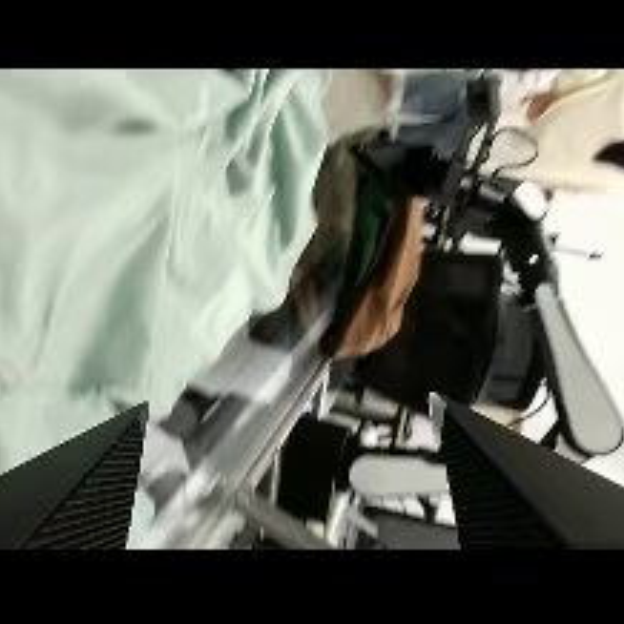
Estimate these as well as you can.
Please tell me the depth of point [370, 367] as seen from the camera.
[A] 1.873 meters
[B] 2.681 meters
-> [A] 1.873 meters
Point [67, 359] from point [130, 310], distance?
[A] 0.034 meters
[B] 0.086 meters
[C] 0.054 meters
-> [C] 0.054 meters
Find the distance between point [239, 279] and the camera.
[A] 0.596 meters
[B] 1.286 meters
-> [A] 0.596 meters
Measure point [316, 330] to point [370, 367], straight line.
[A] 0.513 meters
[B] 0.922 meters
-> [B] 0.922 meters
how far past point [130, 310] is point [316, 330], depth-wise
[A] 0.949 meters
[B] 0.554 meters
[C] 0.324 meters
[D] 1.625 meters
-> [B] 0.554 meters
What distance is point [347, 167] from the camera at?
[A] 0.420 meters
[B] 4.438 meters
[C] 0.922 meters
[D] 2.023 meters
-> [C] 0.922 meters
